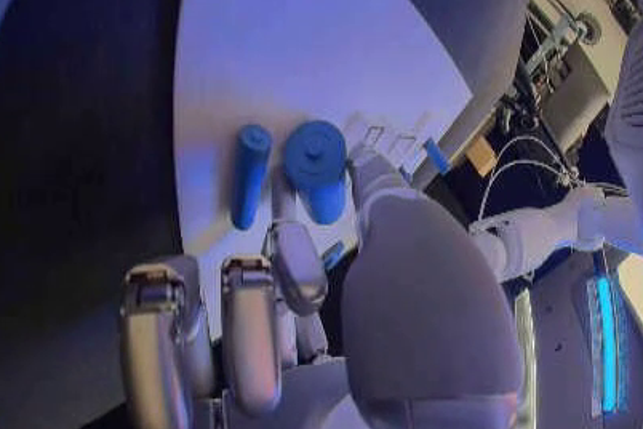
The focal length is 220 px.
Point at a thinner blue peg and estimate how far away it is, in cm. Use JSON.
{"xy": [248, 173], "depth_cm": 8.9}
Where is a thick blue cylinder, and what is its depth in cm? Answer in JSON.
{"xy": [315, 167], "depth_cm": 11.9}
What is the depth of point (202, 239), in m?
0.12
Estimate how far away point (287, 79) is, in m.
0.09
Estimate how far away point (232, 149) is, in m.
0.09
